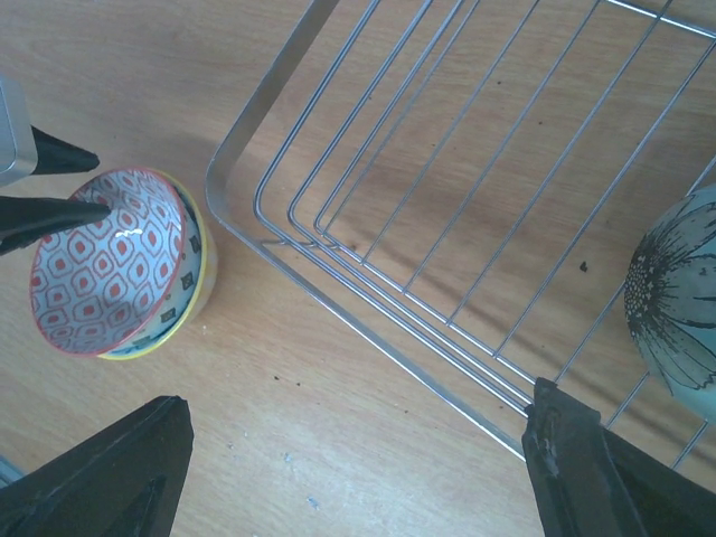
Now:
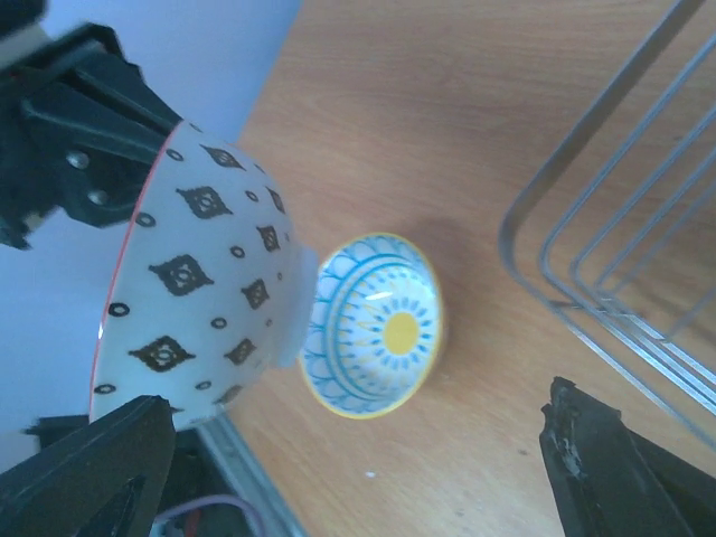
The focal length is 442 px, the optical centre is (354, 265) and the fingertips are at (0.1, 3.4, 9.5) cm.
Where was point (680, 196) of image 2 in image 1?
[367, 145]
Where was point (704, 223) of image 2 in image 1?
[389, 167]
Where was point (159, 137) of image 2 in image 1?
out of view
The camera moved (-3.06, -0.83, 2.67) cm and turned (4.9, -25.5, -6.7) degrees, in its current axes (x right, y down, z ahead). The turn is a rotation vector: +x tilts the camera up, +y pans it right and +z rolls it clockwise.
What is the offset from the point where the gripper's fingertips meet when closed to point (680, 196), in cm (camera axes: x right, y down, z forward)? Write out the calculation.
Match in image 1: (367, 145)
Lens distortion: small
Without the rotation = (367, 145) rotated by (-4.9, 25.5, 6.7) degrees = (592, 188)
Shift in x = 592 - 680 = -88 px
Pixels from centre = 592 - 354 = 238 px
Depth = (focal length * move right - pixels from centre * move ahead) / shift = (442 * (-3.06) - 238 * 2.67) / (-88) = (-1352.52 - 635.46) / (-88) = -1987.98 / (-88) = 22.6 cm
Right of the camera ≈ 17.0 cm
Down from the camera ≈ -3.6 cm
From the fingertips = (right, down, depth) - fingertips = (17.0, -3.6, 22.6) - (0.1, 3.4, 9.5) = (16.9, -7.0, 13.1) cm
Between the fingers? no
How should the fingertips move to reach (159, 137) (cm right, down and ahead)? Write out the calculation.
Match in image 1: out of view, so can't triangulate
Depth by eye ≈ 18.1 cm
Right of the camera = (x - centre x) * depth / focal length = (159 - 354) * 18.1 / 442 = -8.0 cm
Down from the camera = (y - centre y) * depth / focal length = (137 - 265) * 18.1 / 442 = -5.2 cm
From the fingertips = (right, down, depth) - fingertips = (-8.0, -5.2, 18.1) - (0.1, 3.4, 9.5) = (-8.1, -8.6, 8.6) cm
Between the fingers? no
